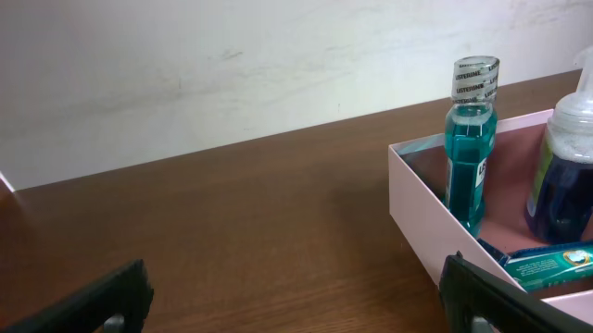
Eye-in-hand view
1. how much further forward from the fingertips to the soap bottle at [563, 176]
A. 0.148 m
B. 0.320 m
A
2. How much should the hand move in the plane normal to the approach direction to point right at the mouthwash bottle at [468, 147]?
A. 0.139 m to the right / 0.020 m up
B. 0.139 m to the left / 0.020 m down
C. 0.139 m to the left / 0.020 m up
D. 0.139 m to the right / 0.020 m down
D
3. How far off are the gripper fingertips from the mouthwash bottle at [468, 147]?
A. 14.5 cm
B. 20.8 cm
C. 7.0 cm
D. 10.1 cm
B
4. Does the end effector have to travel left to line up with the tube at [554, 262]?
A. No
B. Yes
A
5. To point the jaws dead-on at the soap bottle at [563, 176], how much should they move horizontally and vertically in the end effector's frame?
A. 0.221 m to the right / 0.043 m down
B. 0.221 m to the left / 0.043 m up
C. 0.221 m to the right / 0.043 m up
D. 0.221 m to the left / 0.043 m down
A
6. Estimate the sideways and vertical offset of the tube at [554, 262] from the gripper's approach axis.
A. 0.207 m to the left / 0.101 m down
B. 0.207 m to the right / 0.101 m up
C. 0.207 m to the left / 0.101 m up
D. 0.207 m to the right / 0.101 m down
D
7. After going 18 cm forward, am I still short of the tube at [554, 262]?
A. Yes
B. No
B
